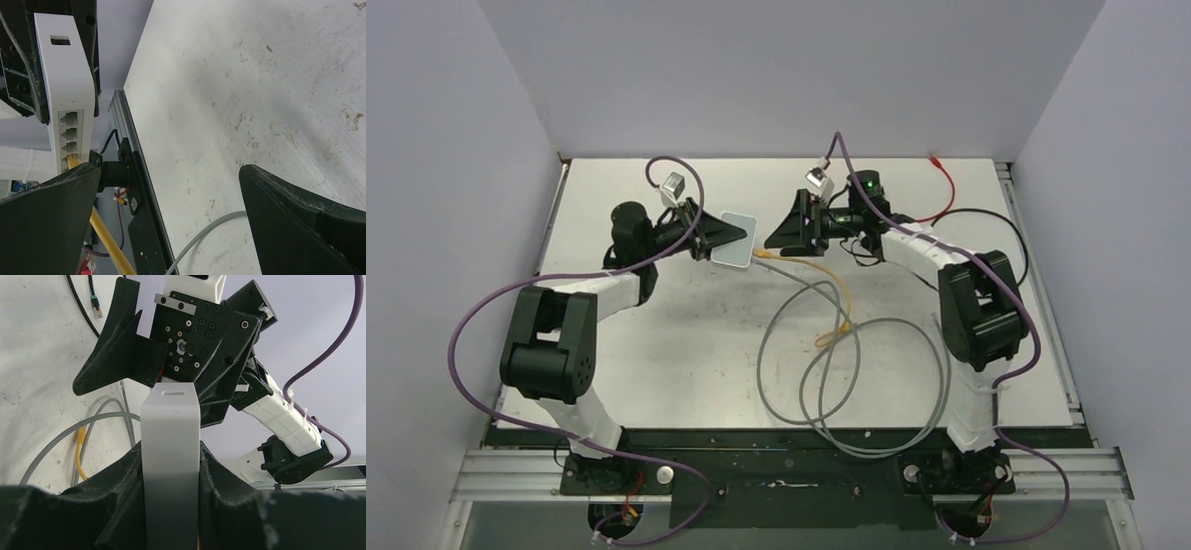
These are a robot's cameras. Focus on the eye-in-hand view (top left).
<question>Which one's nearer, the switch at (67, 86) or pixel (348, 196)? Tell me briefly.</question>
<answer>The switch at (67, 86), it seems.</answer>
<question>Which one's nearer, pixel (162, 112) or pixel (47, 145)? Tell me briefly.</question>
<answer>Pixel (162, 112), it seems.</answer>
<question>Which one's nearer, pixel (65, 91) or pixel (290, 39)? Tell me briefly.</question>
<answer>Pixel (65, 91), it seems.</answer>
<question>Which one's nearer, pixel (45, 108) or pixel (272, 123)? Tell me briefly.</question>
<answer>Pixel (45, 108), it seems.</answer>
